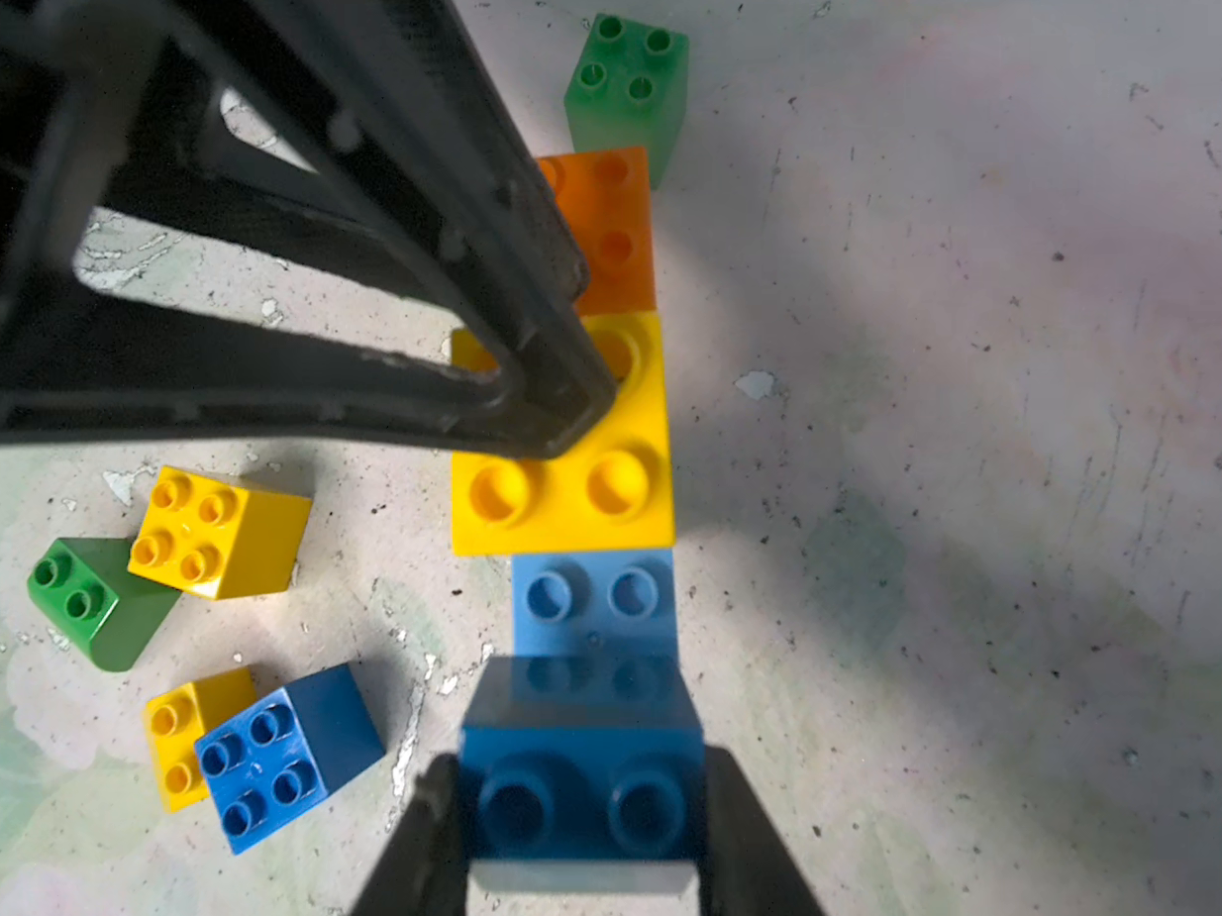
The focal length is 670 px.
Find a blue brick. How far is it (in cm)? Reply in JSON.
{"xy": [294, 745], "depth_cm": 19.0}
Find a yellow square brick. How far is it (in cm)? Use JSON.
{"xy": [222, 535], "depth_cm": 20.3}
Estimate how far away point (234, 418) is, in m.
0.075
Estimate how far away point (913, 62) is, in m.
0.246
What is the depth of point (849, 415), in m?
0.224
